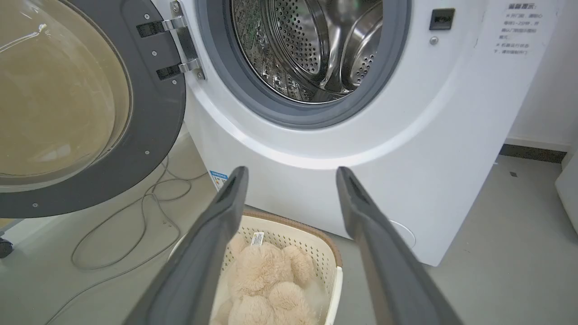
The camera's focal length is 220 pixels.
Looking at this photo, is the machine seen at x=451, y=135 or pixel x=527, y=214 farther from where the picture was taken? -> Pixel x=527, y=214 sits farther back.
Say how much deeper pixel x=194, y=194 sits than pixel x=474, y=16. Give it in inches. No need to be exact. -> 23 inches behind.
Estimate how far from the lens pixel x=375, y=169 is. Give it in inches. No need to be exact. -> 15 inches from the camera.
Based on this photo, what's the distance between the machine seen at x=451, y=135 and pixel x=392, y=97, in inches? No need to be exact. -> Close to 4 inches.
